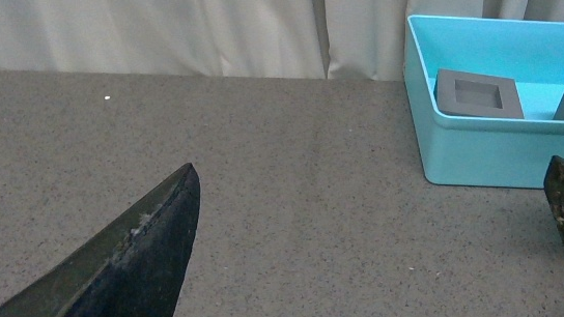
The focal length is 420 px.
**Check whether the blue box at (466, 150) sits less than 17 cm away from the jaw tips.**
No.

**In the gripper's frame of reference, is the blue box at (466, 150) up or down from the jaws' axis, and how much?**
Down by 18.9 cm.

